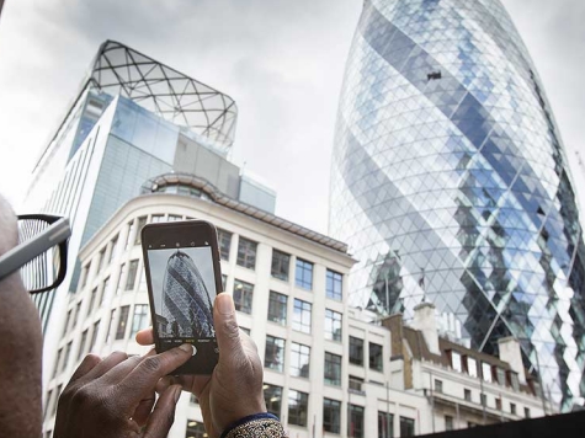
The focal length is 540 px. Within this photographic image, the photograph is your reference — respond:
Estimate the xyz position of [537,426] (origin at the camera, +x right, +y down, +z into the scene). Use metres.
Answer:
(4.50, 3.85, 10.71)

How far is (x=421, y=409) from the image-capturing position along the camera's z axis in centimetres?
3742

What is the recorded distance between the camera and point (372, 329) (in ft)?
126

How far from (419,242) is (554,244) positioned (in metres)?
19.0

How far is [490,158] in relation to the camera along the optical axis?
80485 mm

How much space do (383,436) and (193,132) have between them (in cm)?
4287

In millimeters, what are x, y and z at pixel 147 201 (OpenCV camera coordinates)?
(-9033, -1111, 32798)

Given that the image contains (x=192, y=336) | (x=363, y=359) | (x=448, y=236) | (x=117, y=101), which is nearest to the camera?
(x=192, y=336)

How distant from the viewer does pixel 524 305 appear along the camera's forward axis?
73.8 m

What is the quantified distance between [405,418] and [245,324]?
13.3 metres

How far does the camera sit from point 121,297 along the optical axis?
30.4 meters

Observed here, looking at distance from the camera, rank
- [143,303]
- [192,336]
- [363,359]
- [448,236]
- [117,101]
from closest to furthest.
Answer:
[192,336], [143,303], [363,359], [117,101], [448,236]

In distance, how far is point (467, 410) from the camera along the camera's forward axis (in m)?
40.9

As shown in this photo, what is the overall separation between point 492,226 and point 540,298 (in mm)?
10885

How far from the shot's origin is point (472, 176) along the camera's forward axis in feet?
260

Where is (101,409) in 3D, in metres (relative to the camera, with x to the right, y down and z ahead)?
(-0.50, 0.50, 1.39)

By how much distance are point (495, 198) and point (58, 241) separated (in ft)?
270

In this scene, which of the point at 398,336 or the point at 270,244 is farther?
the point at 398,336

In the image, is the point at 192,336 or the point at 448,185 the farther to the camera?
the point at 448,185

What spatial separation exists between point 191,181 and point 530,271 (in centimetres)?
5688

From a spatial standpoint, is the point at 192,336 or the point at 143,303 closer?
the point at 192,336

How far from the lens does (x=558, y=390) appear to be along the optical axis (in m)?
71.4

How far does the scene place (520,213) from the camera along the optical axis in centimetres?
7847
